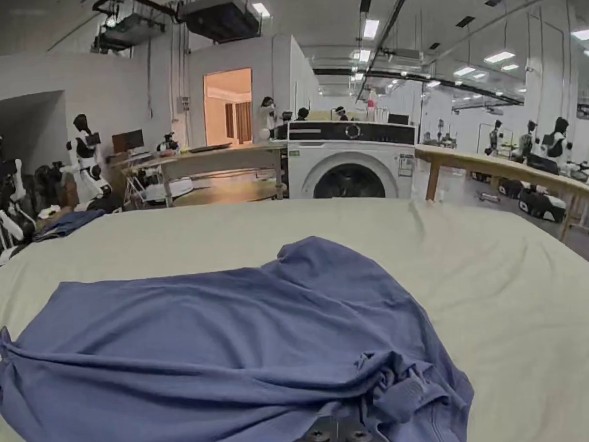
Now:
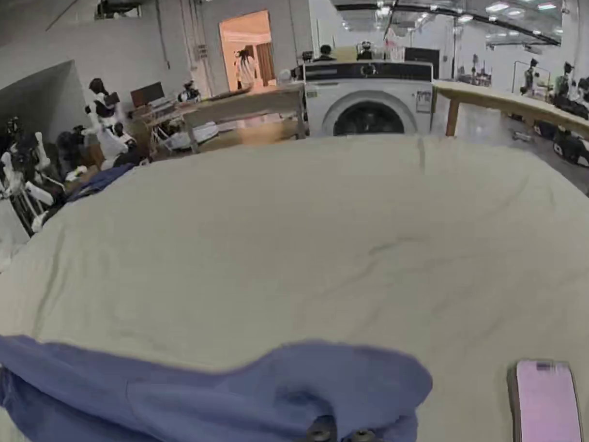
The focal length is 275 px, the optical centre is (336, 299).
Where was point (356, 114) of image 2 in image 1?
[335, 176]
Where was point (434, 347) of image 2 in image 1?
out of view
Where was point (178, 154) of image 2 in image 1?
[152, 206]
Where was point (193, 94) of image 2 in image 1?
[172, 146]
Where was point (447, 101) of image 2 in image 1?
[427, 165]
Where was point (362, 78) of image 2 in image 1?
[346, 139]
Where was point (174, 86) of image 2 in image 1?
[155, 137]
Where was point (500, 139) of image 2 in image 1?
[468, 201]
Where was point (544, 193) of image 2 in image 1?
[543, 255]
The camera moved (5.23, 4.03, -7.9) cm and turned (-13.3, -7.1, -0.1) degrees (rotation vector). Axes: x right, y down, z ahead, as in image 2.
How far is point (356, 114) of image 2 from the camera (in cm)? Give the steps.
In image 1: (335, 176)
Lens distortion: too large to triangulate
Depth ≈ 112.4 cm
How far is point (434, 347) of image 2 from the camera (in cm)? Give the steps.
In image 1: out of view, so can't triangulate
Depth ≈ 27.2 cm
